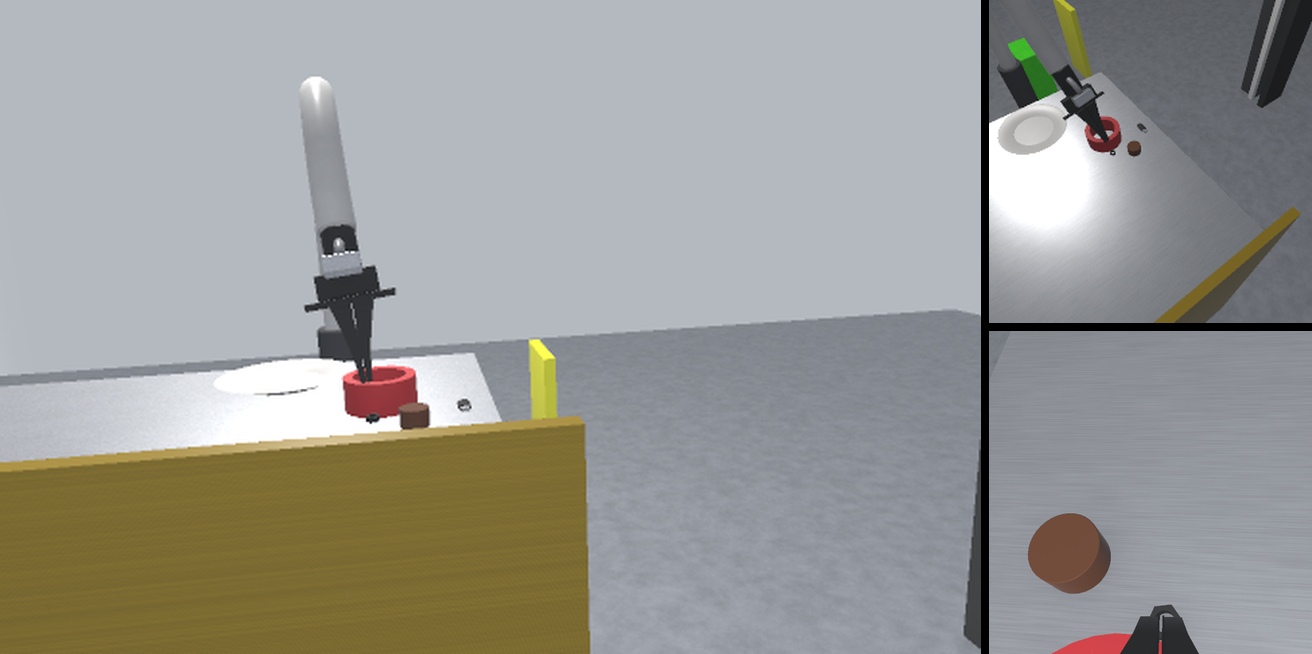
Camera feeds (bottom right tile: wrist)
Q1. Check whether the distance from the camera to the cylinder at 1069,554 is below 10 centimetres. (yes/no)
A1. No.

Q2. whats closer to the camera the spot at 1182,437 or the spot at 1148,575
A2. The spot at 1148,575.

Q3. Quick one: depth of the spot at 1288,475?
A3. Around 22.0 centimetres.

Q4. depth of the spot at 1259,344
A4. Around 28.1 centimetres.

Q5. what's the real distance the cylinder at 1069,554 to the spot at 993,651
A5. Around 7.0 centimetres.

